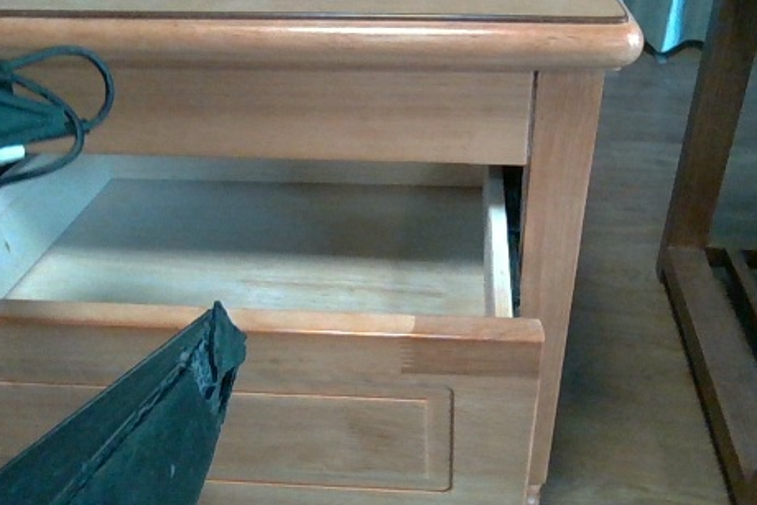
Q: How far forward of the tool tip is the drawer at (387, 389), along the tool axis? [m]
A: 0.132
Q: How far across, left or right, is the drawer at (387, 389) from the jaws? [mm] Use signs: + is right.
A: -28
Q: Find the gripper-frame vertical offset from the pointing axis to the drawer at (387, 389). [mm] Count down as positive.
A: 160
